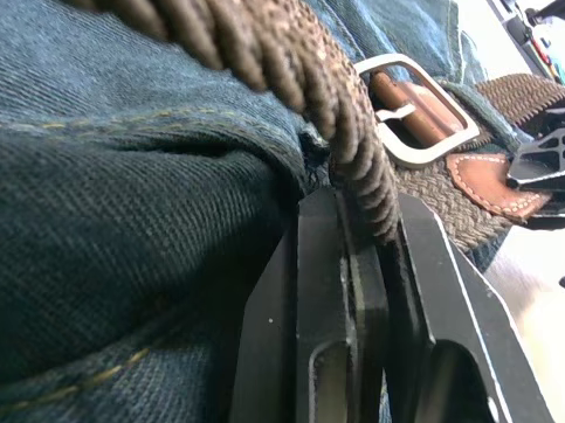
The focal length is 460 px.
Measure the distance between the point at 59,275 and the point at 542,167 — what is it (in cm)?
14.9

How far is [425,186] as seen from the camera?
129mm

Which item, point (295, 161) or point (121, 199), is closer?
point (121, 199)

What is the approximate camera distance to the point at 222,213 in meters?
0.08

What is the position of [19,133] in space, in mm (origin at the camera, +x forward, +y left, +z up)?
(67, 37, 11)

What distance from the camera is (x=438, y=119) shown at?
14.4 centimetres

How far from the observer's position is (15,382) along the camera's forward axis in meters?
0.06

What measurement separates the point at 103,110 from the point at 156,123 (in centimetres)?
1.3

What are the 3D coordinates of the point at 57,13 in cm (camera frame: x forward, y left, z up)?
(9.5, 4.6, 4.1)

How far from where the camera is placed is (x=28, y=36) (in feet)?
0.29

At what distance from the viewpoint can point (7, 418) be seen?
63 millimetres

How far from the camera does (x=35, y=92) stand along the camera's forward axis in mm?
79

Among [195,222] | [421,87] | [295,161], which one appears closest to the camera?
[195,222]

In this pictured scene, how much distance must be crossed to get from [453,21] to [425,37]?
0.07m

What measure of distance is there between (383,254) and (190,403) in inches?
1.46

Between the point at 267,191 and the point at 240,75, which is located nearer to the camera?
the point at 240,75

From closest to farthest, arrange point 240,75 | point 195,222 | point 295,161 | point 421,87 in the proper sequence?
point 240,75 < point 195,222 < point 295,161 < point 421,87

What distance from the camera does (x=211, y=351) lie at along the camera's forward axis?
0.08 m

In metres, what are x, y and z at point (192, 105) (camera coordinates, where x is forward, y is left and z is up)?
(0.091, 0.018, 0.021)

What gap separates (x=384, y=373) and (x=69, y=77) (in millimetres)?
75

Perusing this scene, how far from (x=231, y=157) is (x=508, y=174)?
10.1 centimetres

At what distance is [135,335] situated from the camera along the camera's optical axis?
70 millimetres

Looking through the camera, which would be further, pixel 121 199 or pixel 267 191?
pixel 267 191
